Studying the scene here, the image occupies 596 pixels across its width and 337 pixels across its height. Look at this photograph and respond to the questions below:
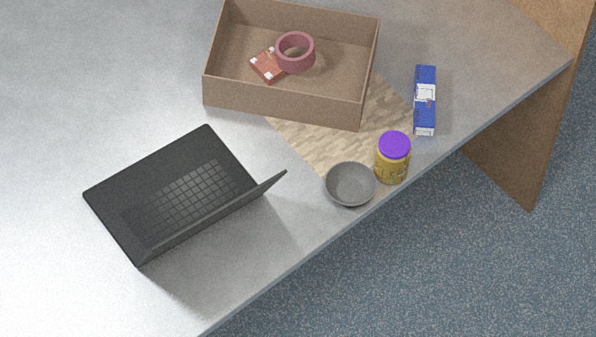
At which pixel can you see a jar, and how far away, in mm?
(392, 157), 3438 mm

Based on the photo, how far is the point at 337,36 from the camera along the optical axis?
373.3cm

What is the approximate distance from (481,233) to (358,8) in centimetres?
87.0

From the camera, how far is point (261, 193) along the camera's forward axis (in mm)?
3450

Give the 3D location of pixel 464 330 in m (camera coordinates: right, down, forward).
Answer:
(0.457, 0.445, 4.168)

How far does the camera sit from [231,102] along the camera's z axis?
3.61 meters

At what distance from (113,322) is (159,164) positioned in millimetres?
414

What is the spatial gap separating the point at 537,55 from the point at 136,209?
1.07 meters

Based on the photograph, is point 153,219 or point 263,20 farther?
point 263,20

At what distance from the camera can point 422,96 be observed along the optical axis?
11.894 ft

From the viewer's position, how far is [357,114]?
3.55 meters

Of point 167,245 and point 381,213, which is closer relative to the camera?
point 167,245

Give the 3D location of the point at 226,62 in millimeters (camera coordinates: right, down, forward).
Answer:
(-174, -258, 3706)

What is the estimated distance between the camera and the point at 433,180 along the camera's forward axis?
4.43 meters

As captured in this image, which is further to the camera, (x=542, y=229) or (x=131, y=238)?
(x=542, y=229)

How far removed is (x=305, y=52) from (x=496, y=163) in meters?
0.88

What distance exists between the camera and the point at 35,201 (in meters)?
3.48

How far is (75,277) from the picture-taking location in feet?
11.08
